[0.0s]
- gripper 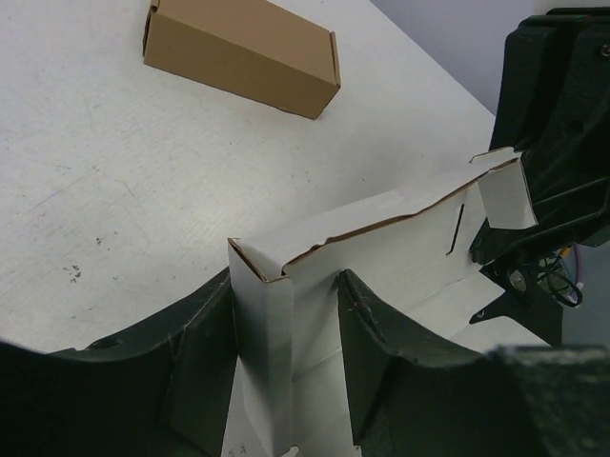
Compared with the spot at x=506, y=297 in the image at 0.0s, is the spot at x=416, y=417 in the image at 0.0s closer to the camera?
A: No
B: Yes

B: Yes

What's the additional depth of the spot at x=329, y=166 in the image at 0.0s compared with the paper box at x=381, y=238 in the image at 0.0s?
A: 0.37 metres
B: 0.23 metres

B: 0.23 metres

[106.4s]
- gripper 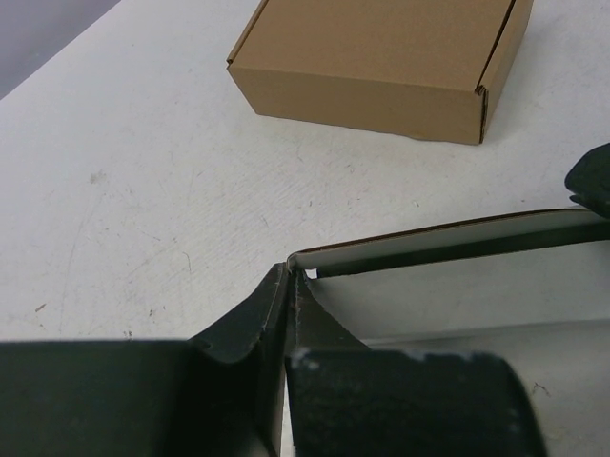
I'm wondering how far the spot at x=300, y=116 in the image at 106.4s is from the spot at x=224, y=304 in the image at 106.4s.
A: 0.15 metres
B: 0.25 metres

A: 0.15 metres

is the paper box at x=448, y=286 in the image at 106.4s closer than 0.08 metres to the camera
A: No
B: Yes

A: No

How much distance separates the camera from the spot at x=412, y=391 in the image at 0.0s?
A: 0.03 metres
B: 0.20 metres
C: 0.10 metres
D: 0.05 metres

D: 0.05 metres

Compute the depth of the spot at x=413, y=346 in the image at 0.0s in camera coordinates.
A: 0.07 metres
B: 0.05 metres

A: 0.07 metres

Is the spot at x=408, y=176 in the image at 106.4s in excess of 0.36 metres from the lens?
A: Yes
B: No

B: No

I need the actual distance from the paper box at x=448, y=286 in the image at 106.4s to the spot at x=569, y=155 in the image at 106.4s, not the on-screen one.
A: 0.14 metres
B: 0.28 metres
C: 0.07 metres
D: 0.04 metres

A: 0.14 metres

